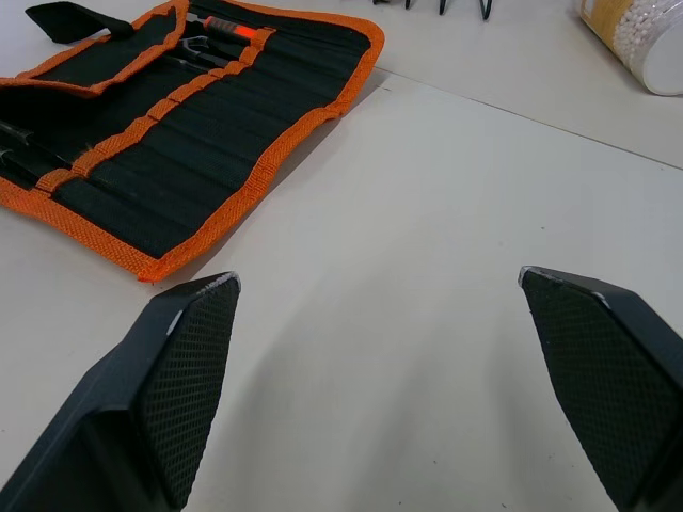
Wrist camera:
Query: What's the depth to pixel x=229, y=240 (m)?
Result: ~0.162 m
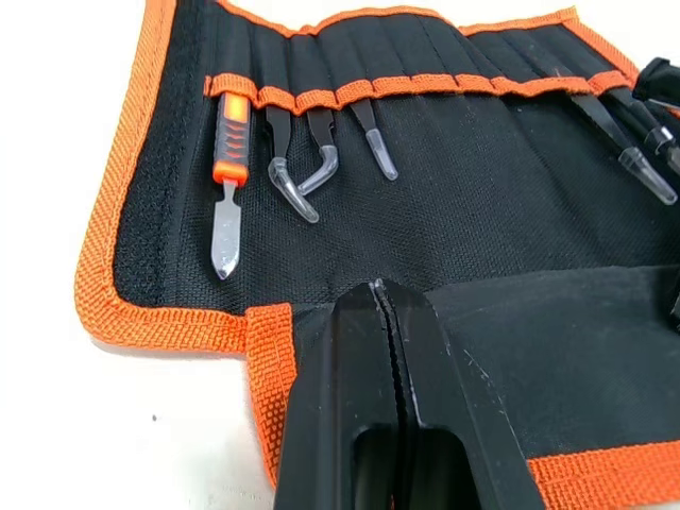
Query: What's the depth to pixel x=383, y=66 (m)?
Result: ~0.162 m
